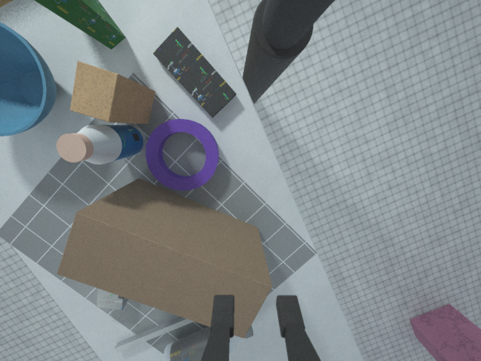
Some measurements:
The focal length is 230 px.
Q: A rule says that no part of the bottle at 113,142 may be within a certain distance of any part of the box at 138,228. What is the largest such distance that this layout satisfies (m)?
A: 0.041 m
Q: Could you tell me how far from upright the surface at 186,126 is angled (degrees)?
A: 90°
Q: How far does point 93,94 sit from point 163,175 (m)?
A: 0.154 m
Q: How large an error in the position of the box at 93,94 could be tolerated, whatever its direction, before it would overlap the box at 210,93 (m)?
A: 0.038 m
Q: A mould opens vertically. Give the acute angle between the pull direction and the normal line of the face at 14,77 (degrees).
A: 50°
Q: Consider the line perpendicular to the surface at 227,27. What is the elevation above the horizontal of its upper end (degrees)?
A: 90°
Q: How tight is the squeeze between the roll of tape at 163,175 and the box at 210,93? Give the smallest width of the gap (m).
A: 0.020 m
